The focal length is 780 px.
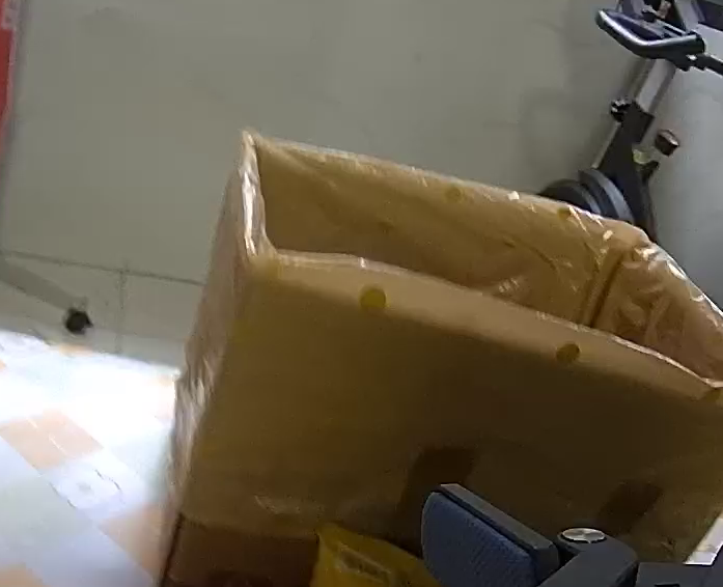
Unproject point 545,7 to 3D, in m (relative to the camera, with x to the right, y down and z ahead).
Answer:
(0.471, -0.681, 1.768)

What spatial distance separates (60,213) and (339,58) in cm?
74.0

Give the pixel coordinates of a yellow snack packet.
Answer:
(374, 577)

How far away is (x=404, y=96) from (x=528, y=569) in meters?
1.801

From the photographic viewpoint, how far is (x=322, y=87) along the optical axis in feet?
5.853

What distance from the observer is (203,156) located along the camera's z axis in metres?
1.804

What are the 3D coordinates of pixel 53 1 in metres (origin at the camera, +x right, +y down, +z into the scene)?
(-0.652, -0.655, 1.529)

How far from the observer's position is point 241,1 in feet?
5.352

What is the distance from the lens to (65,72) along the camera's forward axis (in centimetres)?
162.1

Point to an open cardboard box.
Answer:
(463, 374)

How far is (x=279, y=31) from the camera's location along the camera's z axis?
5.535ft

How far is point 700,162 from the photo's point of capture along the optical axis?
164.7 centimetres

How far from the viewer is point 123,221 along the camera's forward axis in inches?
67.10

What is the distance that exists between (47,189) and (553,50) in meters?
1.265

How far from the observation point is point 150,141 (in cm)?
175.7
